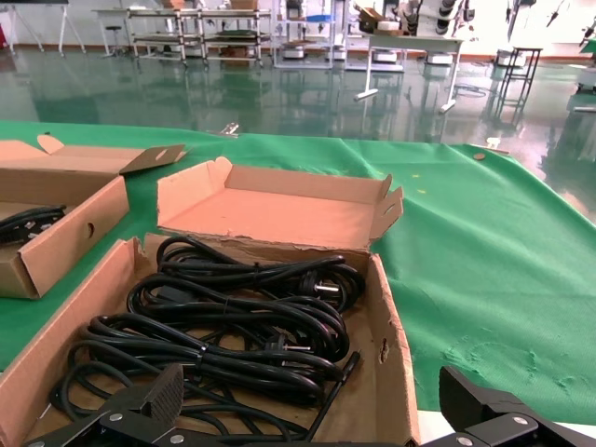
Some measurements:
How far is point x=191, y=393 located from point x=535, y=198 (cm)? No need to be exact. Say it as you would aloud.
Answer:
Fifty-one centimetres.
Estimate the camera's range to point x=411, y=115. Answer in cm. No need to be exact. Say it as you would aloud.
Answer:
Three hundred twenty-one centimetres.
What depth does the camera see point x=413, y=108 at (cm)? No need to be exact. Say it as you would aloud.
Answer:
Three hundred thirty-seven centimetres.
